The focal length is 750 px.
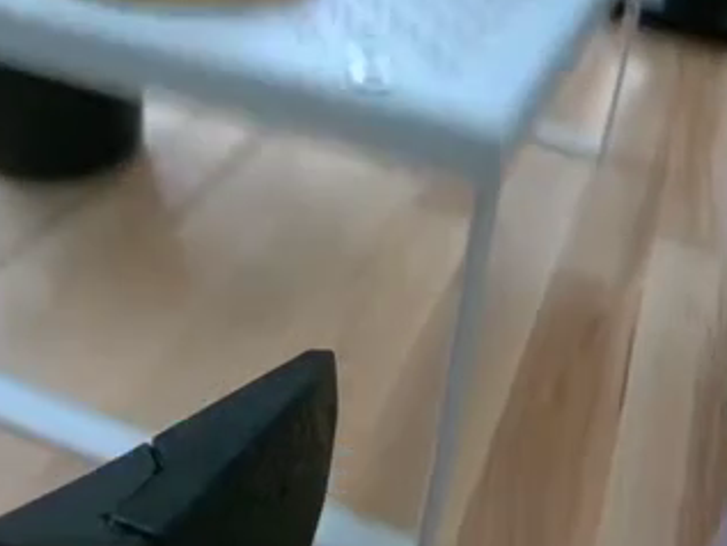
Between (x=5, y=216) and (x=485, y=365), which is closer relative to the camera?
(x=485, y=365)

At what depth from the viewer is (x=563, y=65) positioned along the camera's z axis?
0.171m

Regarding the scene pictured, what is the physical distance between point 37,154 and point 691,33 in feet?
1.765

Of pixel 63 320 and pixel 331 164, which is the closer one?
pixel 63 320

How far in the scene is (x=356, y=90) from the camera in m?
0.146

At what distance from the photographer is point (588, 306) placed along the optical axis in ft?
1.111

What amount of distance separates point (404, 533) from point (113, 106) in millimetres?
268

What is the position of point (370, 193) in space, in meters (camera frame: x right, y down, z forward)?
(0.005, -0.043, 0.407)

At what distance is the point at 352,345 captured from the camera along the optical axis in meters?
0.317

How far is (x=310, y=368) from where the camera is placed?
99 millimetres

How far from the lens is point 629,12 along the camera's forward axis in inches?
24.39

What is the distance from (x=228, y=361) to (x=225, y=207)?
0.359 ft

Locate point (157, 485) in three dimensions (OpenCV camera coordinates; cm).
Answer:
(-1.8, 1.9, 6.9)

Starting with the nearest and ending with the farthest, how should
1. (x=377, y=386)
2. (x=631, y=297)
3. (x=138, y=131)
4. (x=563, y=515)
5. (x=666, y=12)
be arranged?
(x=563, y=515) < (x=377, y=386) < (x=631, y=297) < (x=138, y=131) < (x=666, y=12)

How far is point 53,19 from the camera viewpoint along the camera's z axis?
6.60 inches

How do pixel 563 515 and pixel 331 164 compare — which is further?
pixel 331 164

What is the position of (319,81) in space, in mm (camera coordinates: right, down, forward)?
(-8, -38, 149)

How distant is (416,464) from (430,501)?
0.051 meters

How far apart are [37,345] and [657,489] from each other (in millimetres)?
247

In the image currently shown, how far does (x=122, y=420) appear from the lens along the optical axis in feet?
0.934

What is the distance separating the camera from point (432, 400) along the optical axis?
0.962 feet

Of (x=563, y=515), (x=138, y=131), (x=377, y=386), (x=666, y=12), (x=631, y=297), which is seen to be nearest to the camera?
(x=563, y=515)

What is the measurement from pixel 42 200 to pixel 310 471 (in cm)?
34.0
